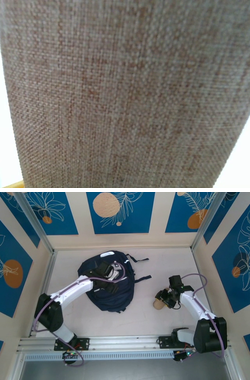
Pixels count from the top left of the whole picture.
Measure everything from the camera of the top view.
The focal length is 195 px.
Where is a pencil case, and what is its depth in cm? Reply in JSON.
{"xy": [130, 99], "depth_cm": 4.8}
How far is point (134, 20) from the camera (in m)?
0.041
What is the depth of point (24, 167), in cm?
6.3
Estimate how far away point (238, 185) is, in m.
0.129
